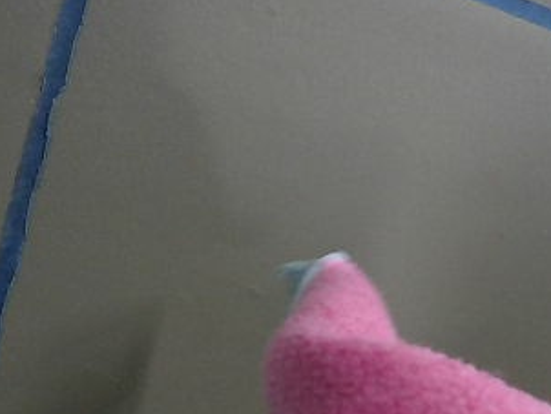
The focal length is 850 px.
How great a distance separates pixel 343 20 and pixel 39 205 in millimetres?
153

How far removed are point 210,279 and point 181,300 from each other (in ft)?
0.050

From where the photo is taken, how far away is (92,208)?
1.169 ft

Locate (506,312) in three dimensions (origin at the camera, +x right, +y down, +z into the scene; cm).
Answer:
(12.2, 5.6, 44.1)

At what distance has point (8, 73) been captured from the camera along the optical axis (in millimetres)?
336

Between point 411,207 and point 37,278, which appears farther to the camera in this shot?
point 411,207

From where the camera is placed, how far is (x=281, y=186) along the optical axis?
0.384m

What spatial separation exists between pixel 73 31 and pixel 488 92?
19.7cm

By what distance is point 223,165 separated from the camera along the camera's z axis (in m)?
0.373

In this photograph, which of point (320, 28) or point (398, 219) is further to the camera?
point (398, 219)

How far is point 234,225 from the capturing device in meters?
0.379

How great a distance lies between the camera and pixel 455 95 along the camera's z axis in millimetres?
407

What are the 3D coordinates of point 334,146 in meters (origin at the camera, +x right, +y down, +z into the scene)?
(0.027, -0.028, 0.389)

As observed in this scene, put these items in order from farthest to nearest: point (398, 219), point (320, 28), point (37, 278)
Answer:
point (398, 219) > point (320, 28) > point (37, 278)

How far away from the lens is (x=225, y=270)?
381 mm

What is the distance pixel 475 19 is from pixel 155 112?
160 mm

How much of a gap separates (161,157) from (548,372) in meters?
0.248

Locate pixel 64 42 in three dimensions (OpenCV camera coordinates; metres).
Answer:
(-0.082, -0.064, 0.341)

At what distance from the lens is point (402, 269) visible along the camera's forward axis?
41.4 centimetres

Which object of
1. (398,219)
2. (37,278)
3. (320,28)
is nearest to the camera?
(37,278)

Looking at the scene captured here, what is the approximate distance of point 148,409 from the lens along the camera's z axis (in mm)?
380

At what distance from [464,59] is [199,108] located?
133 millimetres
